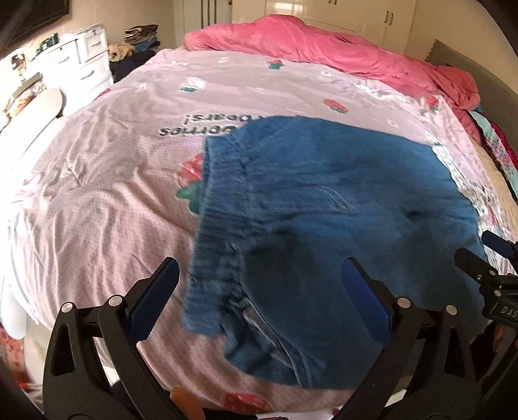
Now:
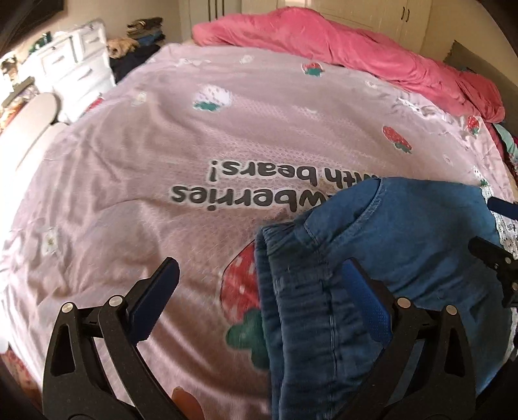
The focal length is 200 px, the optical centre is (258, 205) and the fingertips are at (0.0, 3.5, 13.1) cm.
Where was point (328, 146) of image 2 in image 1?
[266, 106]
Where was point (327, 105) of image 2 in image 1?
[276, 86]
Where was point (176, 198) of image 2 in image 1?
[162, 134]
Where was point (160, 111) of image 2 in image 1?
[155, 93]
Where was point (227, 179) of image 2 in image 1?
[194, 123]
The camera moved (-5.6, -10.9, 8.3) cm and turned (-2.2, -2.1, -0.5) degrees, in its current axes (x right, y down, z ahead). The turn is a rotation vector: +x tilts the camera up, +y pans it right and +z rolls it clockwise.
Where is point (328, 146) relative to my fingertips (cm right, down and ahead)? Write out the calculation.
Same point in image 1: (266, 106)
Lens distortion: too large to triangulate
Estimated depth: about 21.7 cm
Right of the camera: about 8.1 cm
Down from the camera: about -6.9 cm
Offset = (right, down, depth) - fingertips = (8.1, -6.9, 21.7) - (0.0, 3.5, 13.1) = (8.1, -10.4, 8.6) cm
Between the fingers? no
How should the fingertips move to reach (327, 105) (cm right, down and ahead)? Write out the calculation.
Same point in image 1: (276, 86)
Lens distortion: too large to triangulate
Estimated depth: about 27.6 cm
Right of the camera: about 11.0 cm
Down from the camera: about -16.0 cm
Offset = (right, down, depth) - fingertips = (11.0, -16.0, 27.6) - (0.0, 3.5, 13.1) = (11.0, -19.5, 14.5) cm
Between the fingers? no
